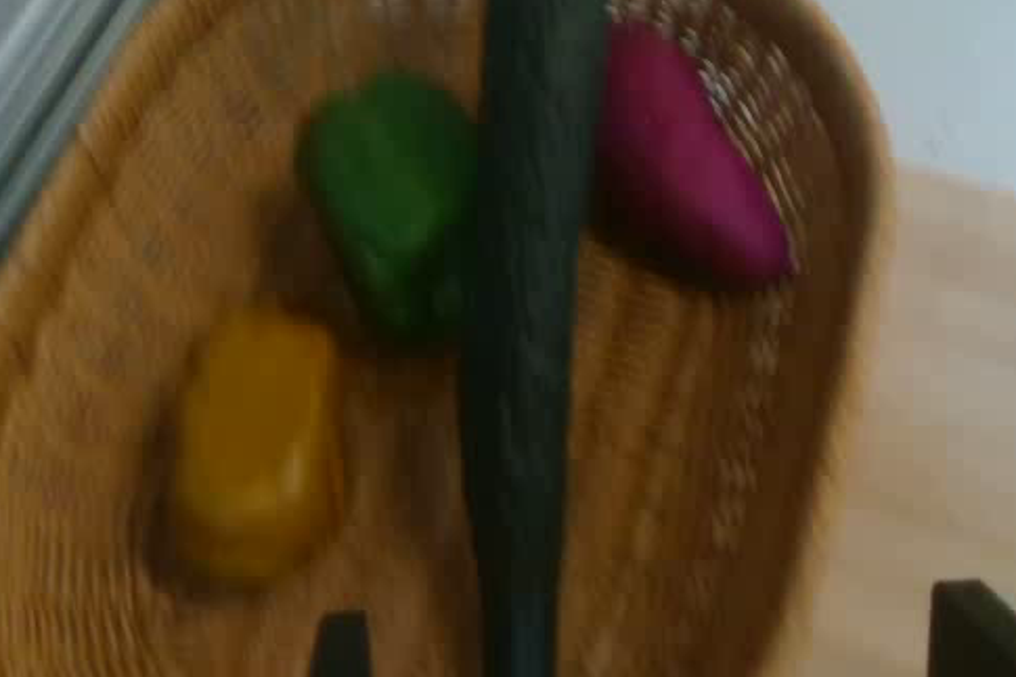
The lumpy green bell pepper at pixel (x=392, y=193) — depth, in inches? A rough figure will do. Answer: 16 inches
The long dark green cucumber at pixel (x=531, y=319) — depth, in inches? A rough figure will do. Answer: 15 inches
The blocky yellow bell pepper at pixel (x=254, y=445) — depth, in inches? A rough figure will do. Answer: 15 inches
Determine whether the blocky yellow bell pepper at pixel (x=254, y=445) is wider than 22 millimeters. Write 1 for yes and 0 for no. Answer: 1
